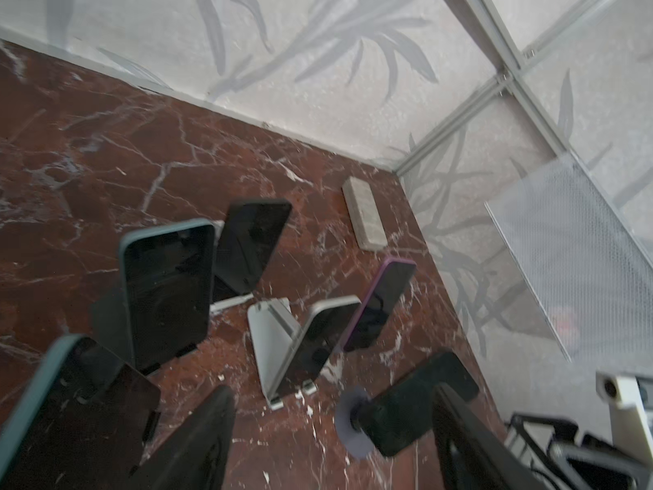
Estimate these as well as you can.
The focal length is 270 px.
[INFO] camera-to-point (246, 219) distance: 268 millimeters.
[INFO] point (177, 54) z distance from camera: 443 millimeters.
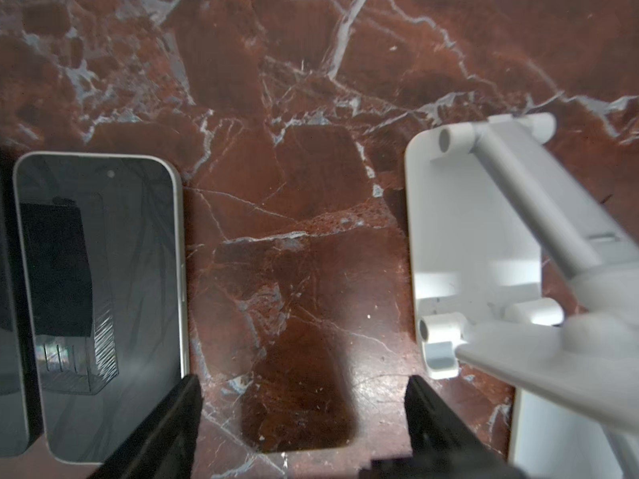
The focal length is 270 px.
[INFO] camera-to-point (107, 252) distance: 119 millimeters.
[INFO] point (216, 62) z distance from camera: 121 millimeters.
